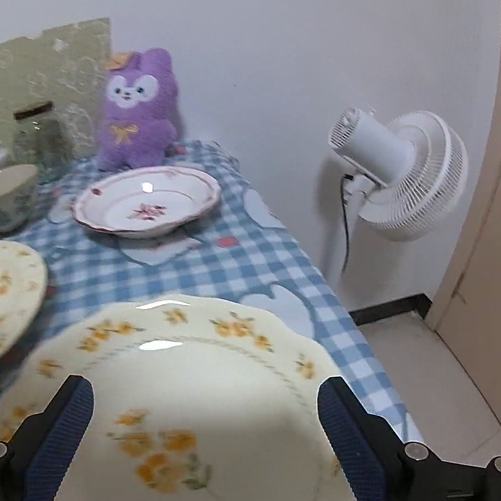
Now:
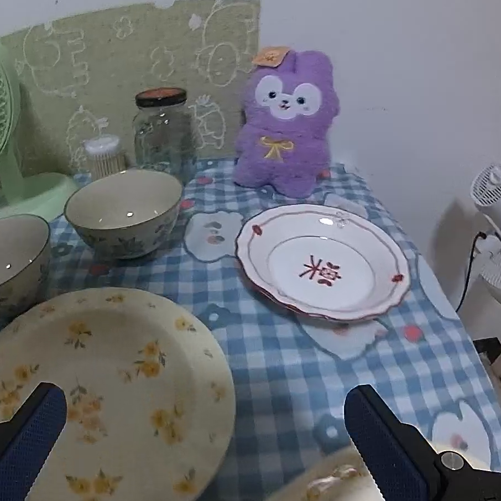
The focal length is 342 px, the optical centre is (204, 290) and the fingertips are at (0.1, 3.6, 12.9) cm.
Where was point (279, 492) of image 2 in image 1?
[55, 339]
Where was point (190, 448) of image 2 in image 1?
[7, 322]
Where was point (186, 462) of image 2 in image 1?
[1, 330]
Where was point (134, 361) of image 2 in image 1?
out of view
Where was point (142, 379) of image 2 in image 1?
out of view
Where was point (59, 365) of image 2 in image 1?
out of view
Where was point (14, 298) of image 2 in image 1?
out of view
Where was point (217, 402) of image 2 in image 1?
[30, 291]
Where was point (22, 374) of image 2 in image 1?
out of view
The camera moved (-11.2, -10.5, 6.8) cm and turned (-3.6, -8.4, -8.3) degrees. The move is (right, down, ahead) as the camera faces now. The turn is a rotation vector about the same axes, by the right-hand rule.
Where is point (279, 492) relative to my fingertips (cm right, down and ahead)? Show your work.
In image 1: (55, 339)
Lens distortion: too large to triangulate
Estimated depth ≈ 16.0 cm
Right of the camera ≈ 4.1 cm
Down from the camera ≈ 11.0 cm
Offset = (right, down, depth) − fingertips = (4.1, 11.0, 16.0) − (0.1, 3.6, 12.9) = (4.0, 7.4, 3.1) cm
Would closing now pinch that exact spot? no
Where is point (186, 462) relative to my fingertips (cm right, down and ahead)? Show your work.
In image 1: (1, 330)
Lens distortion: too large to triangulate
Estimated depth ≈ 18.1 cm
Right of the camera ≈ -1.1 cm
Down from the camera ≈ 10.0 cm
Offset = (right, down, depth) − fingertips = (-1.1, 10.0, 18.1) − (0.1, 3.6, 12.9) = (-1.2, 6.4, 5.2) cm
Would closing now pinch that exact spot? no
